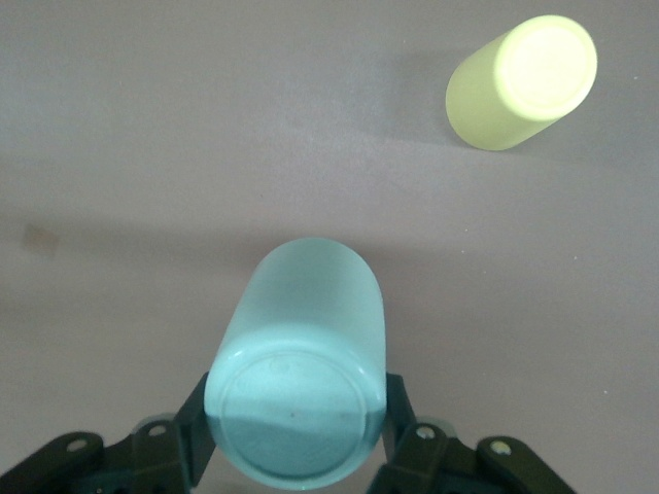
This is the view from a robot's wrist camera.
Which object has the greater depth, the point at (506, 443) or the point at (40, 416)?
The point at (40, 416)
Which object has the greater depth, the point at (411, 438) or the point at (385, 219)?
The point at (385, 219)
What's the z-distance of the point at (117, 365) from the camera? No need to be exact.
35 cm
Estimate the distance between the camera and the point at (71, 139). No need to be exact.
32 cm
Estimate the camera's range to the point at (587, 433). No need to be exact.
33 cm
